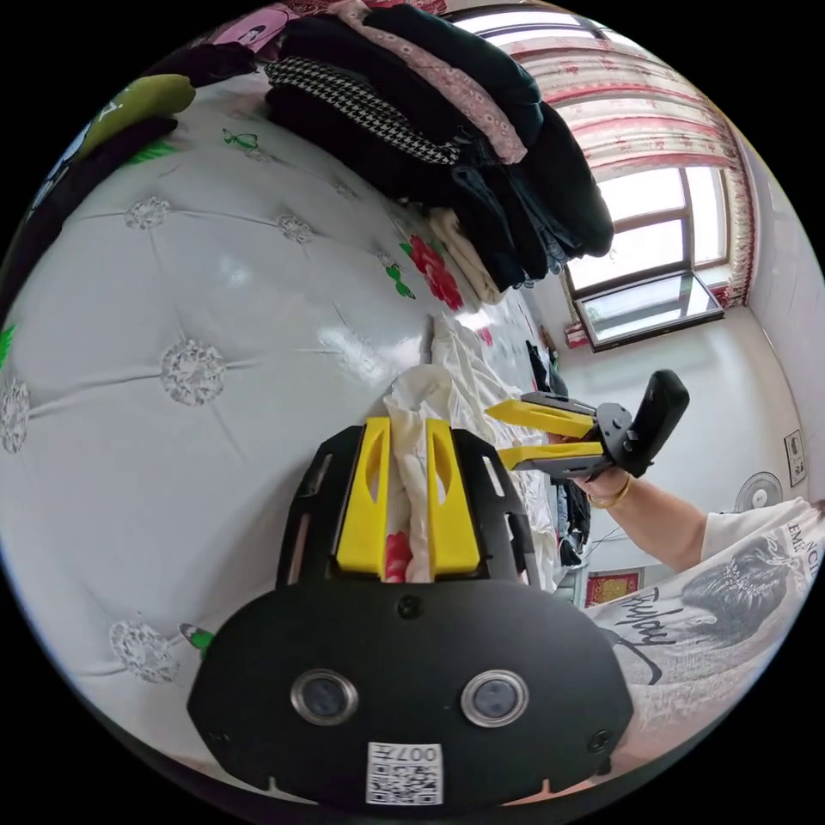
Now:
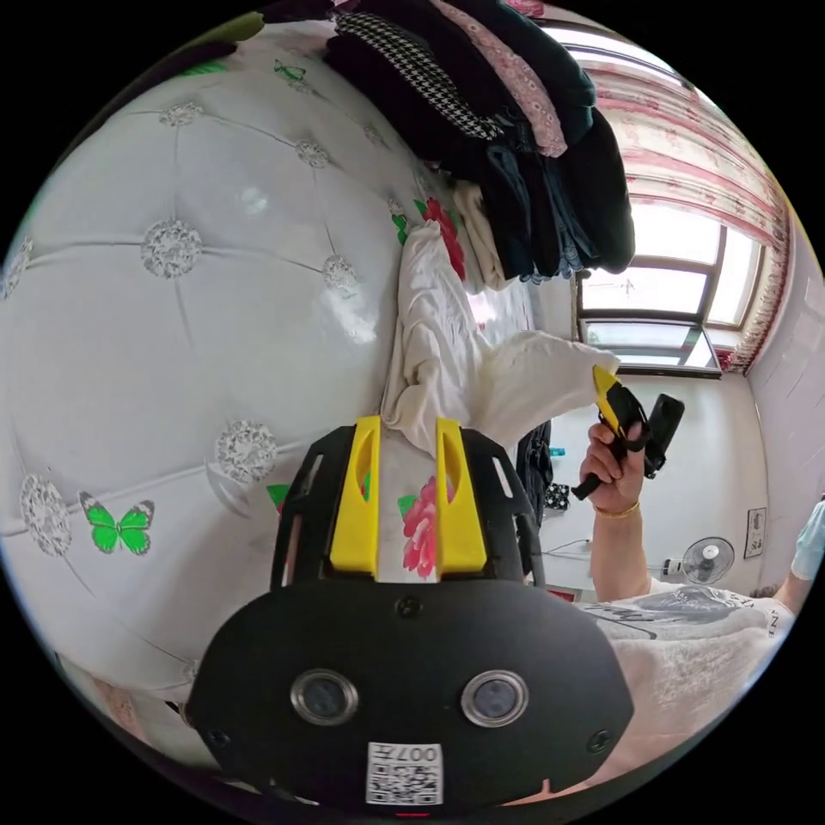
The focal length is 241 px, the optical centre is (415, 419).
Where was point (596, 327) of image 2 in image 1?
[593, 304]
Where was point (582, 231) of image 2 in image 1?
[559, 225]
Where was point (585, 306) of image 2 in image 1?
[577, 286]
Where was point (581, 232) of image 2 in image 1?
[559, 226]
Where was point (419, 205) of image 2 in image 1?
[405, 248]
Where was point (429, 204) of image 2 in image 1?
[413, 243]
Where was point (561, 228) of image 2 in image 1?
[539, 228]
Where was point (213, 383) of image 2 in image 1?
[280, 493]
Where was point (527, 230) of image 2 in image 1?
[509, 241]
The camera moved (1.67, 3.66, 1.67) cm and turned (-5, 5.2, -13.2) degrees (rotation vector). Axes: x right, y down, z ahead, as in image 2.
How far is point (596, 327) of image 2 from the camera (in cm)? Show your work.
In image 1: (593, 304)
Lens distortion: too large to triangulate
Depth ≈ 239.1 cm
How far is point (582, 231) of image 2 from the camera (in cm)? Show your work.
In image 1: (559, 225)
Lens distortion: too large to triangulate
Depth ≈ 40.5 cm
